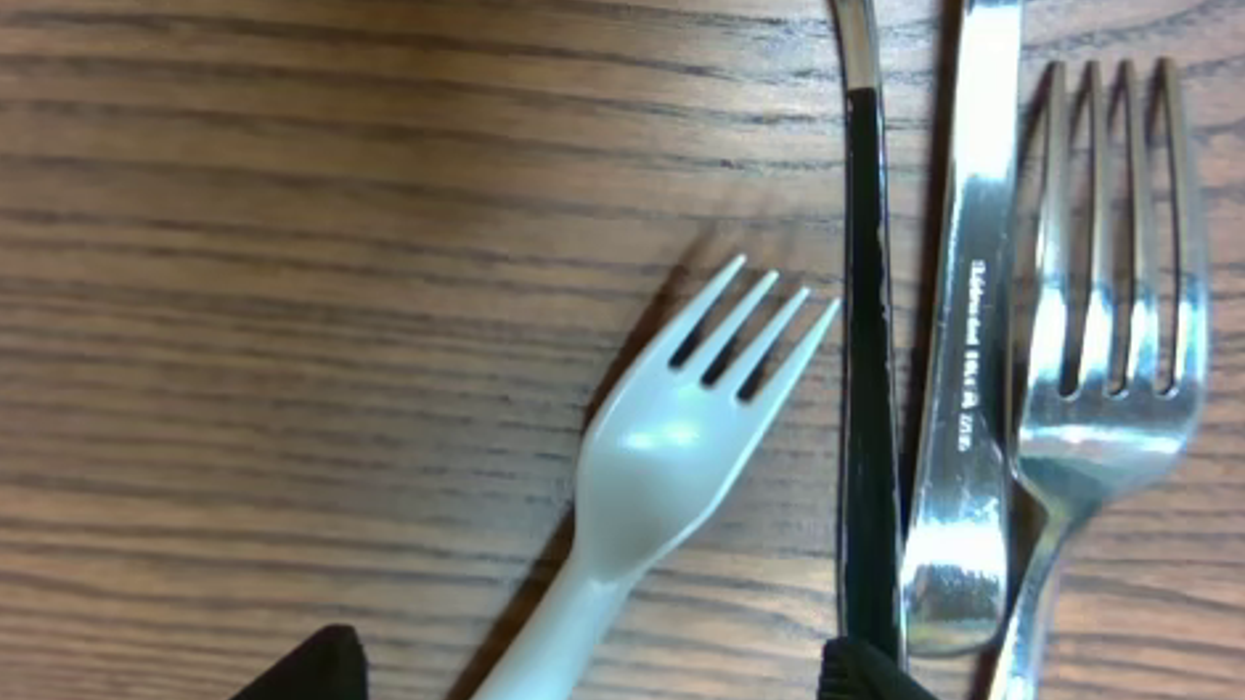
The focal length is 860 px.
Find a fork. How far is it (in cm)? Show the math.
Location: (1103, 428)
Edge pixels: (1021, 401), (1198, 419)
Apparent size = √((1198 − 1021)² + (419 − 401)²) = 178 px
Physical size ≈ 2.7 cm
Depth = focal length × physical size / apparent size = 860 × 2.7 / 178 = 13.0 cm
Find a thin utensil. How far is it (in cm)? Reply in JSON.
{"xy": [954, 568], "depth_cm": 14.5}
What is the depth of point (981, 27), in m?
0.118
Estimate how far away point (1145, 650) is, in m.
0.157
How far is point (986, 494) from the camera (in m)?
0.139
